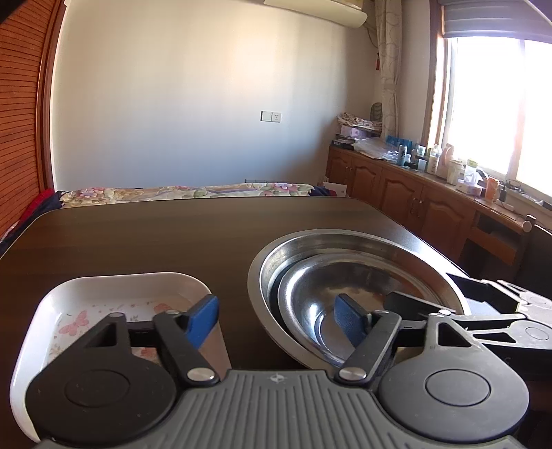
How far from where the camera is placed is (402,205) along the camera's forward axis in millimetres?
1465

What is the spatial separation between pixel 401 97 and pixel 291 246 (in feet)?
7.289

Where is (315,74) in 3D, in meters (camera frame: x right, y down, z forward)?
(0.318, -1.435, 1.888)

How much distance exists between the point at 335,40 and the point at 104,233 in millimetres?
2432

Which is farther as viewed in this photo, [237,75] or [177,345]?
[237,75]

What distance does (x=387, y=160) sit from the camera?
5.354 ft

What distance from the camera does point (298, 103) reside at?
6.483 ft

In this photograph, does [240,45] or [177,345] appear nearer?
[177,345]

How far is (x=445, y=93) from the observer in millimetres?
1412

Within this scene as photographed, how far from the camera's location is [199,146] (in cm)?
190.9

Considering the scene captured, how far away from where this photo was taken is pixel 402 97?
5.704 feet

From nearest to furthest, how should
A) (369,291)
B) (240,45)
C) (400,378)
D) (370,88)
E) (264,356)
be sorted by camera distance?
(400,378), (264,356), (369,291), (240,45), (370,88)

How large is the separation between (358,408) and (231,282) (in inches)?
8.49

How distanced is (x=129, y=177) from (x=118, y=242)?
1.901 meters

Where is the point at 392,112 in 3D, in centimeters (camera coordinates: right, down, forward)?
(95.2, -106.1, 180.1)

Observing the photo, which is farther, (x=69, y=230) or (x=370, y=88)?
(x=370, y=88)

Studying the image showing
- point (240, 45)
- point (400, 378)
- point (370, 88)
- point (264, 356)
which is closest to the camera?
point (400, 378)

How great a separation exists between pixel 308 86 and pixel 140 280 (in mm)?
2235

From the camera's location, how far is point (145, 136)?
1.717 meters

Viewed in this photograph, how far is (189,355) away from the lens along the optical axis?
67mm

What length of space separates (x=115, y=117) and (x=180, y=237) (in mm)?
1942

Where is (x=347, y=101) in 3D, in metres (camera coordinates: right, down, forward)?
(0.634, -1.279, 2.071)

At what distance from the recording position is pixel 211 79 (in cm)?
168.4
